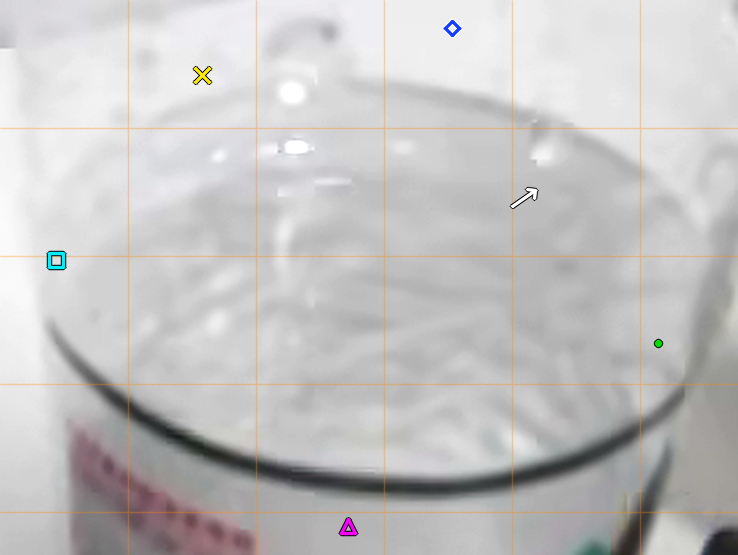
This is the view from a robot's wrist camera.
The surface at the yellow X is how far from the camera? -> 0.404 metres
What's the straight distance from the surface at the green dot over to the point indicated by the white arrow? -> 0.076 metres
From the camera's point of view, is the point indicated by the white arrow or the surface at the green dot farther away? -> the point indicated by the white arrow
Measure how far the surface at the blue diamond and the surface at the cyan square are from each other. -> 0.214 metres
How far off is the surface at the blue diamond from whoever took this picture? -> 0.452 metres
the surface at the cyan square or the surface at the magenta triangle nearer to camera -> the surface at the magenta triangle
